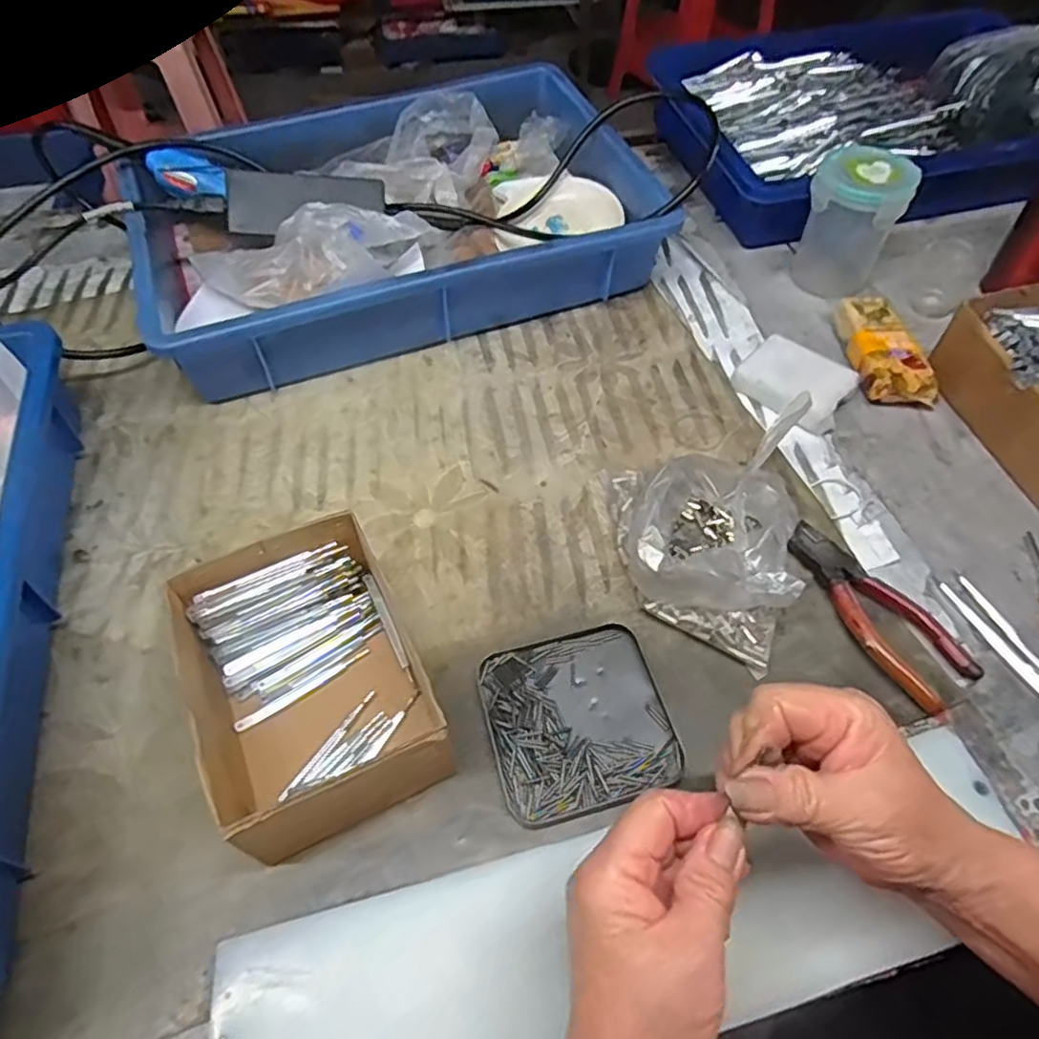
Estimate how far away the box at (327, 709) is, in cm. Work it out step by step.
Edge pixels: (234, 551), (355, 825)
Physical size parallel to the image plane ≈ 16.7 cm
Size in the image = √((355 - 234)² + (825 - 551)²) = 300 px
Focal length ≈ 680 px
Depth = focal length × physical size / size in the image = 680 × 16.7 / 300 = 37.9 cm
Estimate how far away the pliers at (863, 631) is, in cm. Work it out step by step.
Edge pixels: (788, 547), (944, 704)
Physical size parallel to the image plane ≈ 14.0 cm
Size in the image = √((944 - 788)² + (704 - 547)²) = 221 px
Depth = focal length × physical size / size in the image = 680 × 14.0 / 221 = 43.1 cm
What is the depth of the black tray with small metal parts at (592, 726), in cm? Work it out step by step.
Edge pixels: (491, 752), (663, 703)
Physical size parallel to the image plane ≈ 10.5 cm
Size in the image = √((663 - 491)² + (752 - 703)²) = 179 px
Depth = focal length × physical size / size in the image = 680 × 10.5 / 179 = 39.9 cm
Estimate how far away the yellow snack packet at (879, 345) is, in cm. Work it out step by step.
Edge pixels: (857, 295), (910, 405)
Physical size parallel to the image plane ≈ 10.1 cm
Size in the image = √((910 - 857)² + (405 - 295)²) = 122 px
Depth = focal length × physical size / size in the image = 680 × 10.1 / 122 = 56.3 cm
